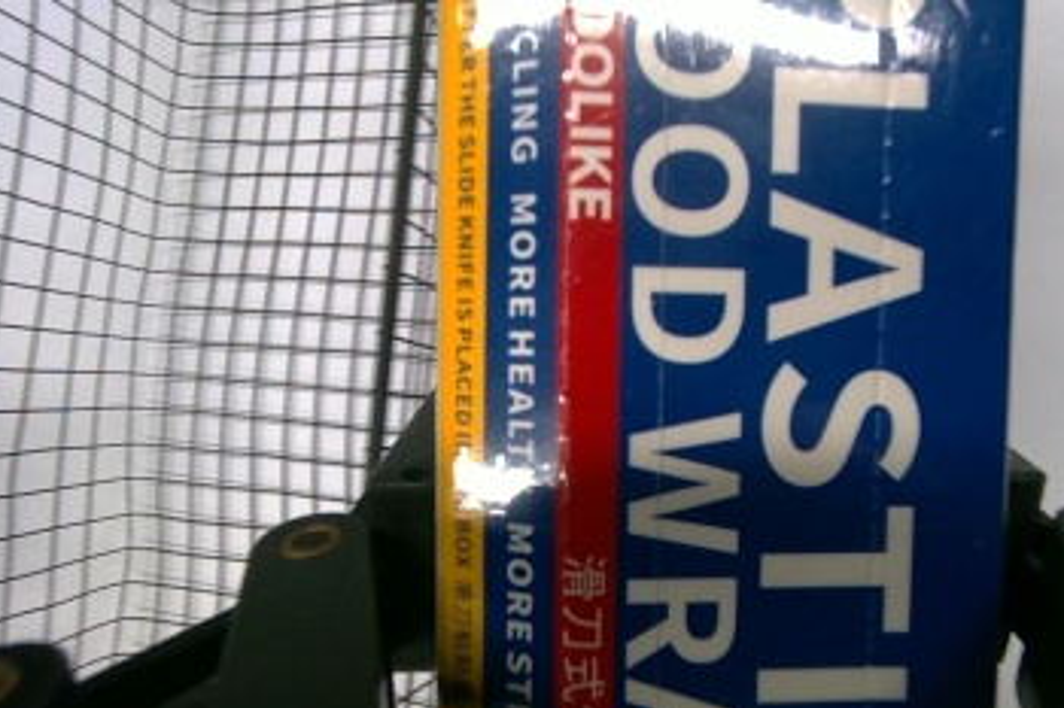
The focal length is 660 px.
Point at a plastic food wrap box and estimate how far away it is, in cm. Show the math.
Pixel: (725, 162)
Edges: (442, 364), (1007, 364)
Size in pixels = 1007 - 442 = 565 px
Physical size ≈ 4.6 cm
Depth = focal length × physical size / size in pixels = 660 × 4.6 / 565 = 5.4 cm
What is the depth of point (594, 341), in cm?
5.4
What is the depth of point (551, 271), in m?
0.053
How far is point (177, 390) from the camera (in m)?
0.252
